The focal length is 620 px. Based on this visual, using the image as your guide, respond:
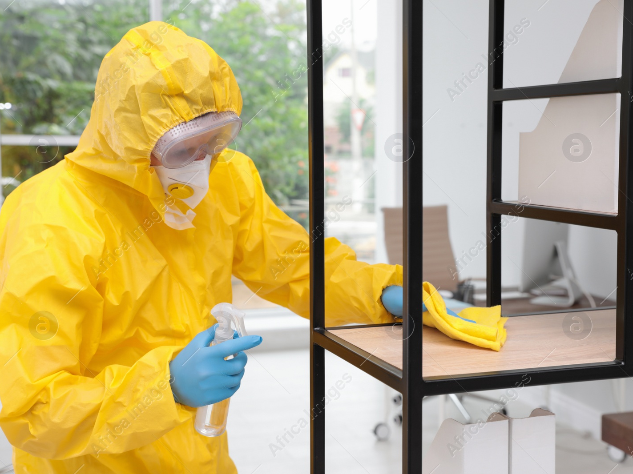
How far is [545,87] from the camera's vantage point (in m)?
0.98

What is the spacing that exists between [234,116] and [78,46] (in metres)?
3.21

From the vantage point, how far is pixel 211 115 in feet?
3.76

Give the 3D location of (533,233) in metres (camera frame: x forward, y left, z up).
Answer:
(2.86, -1.01, 0.02)

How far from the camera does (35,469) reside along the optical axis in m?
1.17

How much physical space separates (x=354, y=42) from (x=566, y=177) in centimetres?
377

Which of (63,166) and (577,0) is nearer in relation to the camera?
(63,166)

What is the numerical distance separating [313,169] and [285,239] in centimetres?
45

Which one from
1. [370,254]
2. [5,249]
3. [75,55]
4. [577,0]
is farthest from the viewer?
[370,254]

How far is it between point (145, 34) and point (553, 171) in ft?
2.50

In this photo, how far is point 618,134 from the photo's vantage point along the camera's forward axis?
84 centimetres

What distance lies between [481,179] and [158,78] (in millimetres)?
3281

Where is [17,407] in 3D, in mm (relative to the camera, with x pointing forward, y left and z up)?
(969, 473, -269)

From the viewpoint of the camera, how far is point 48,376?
0.99m

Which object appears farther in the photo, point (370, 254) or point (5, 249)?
point (370, 254)

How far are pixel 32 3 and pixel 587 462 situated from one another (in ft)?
13.0

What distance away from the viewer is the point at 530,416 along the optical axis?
89 cm

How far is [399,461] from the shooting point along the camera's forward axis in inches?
104

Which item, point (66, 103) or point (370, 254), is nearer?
point (66, 103)

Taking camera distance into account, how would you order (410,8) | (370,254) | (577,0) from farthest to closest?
(370,254) > (577,0) > (410,8)

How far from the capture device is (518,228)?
365cm

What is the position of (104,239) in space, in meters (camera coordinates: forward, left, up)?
(1.10, 0.38, 0.00)

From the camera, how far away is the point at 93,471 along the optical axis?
114cm
